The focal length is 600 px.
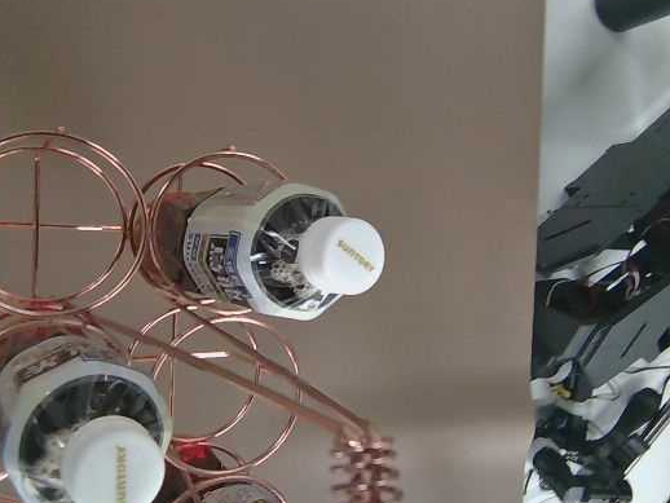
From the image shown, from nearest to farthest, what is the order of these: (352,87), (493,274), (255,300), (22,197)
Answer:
(255,300) < (22,197) < (352,87) < (493,274)

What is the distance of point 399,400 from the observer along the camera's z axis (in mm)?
617

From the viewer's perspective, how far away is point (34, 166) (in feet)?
1.580

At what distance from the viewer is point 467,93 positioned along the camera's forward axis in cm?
64.2

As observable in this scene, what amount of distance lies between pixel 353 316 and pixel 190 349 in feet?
0.529

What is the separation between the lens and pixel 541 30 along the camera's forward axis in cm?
68.1

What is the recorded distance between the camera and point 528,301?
0.675 meters

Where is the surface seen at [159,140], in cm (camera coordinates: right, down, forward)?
(-15.4, -9.8, 52.5)

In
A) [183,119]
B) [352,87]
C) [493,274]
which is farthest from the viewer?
[493,274]

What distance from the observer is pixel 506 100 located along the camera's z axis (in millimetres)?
661

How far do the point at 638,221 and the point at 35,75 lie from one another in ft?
2.132

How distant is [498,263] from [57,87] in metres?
0.465

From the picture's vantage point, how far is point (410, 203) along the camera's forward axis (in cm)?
61.8

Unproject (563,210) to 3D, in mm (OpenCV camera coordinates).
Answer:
(298, -54, 794)

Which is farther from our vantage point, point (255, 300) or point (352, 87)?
point (352, 87)

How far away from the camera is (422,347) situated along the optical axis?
24.64 inches

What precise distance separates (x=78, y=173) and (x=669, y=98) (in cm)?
81.2

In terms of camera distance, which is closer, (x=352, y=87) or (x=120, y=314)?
(x=120, y=314)

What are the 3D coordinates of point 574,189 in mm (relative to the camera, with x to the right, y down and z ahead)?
(323, -84, 819)

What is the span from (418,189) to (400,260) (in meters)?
0.076

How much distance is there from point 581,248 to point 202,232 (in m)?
0.509

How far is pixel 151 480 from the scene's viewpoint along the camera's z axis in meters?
0.229

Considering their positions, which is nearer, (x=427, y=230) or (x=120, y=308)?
(x=120, y=308)
